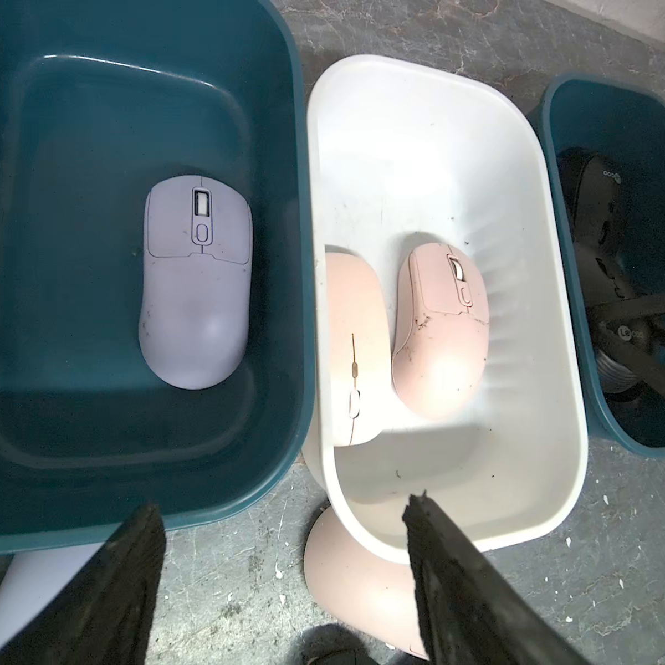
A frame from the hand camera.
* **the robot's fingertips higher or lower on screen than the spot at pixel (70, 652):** higher
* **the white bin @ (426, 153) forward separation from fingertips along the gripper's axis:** 22.9 centimetres
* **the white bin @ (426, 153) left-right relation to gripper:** right
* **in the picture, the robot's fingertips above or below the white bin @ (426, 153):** below
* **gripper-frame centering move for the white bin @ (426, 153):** right 10.1 centimetres / up 6.5 centimetres
